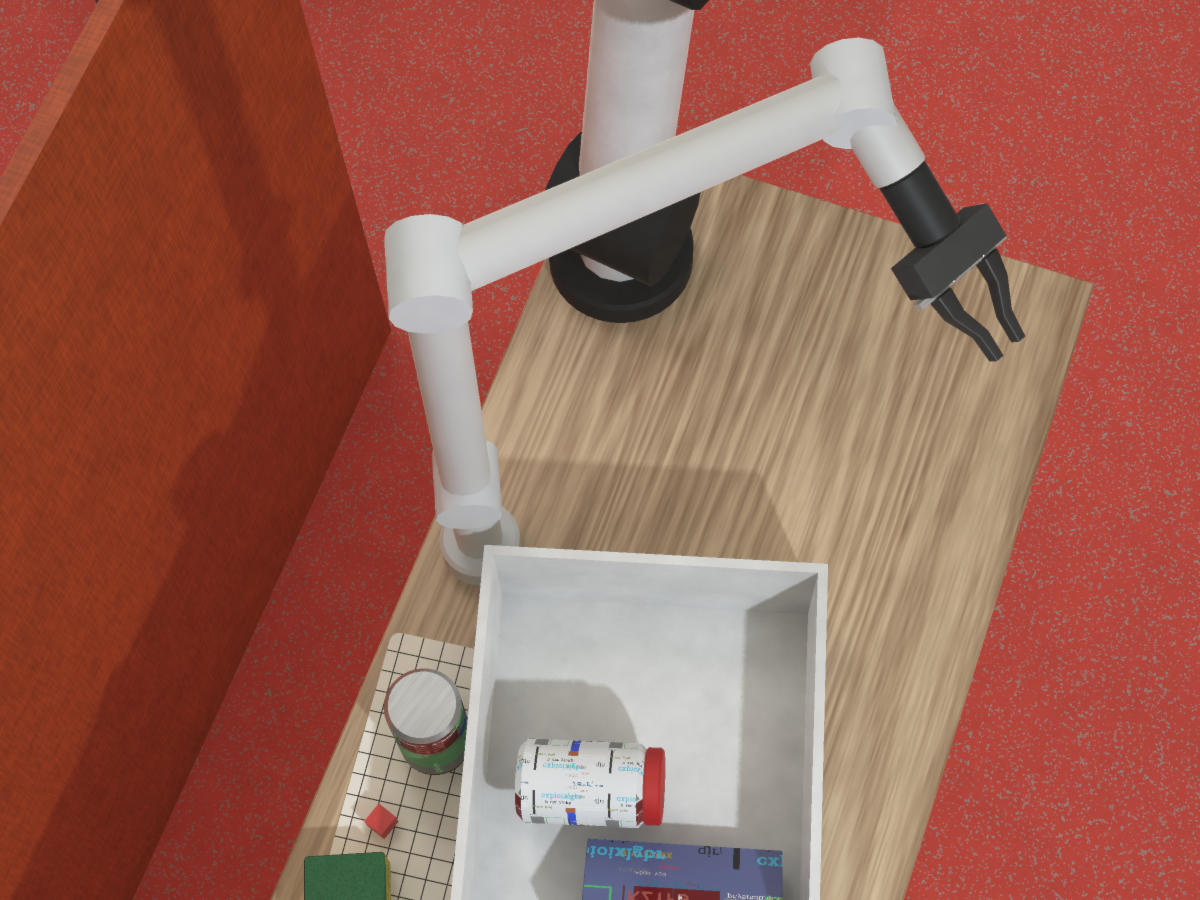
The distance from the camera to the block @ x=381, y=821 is one hundred seventy-four centimetres.
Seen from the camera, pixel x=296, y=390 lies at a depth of two hundred forty-three centimetres.
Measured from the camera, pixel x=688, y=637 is one hundred eighty-one centimetres away.
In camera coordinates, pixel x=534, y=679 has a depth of one hundred eighty centimetres.
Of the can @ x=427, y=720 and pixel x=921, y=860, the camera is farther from pixel x=921, y=860.
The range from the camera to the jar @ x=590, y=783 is one hundred sixty-six centimetres.
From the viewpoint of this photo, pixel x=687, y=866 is one hundred sixty-nine centimetres away.
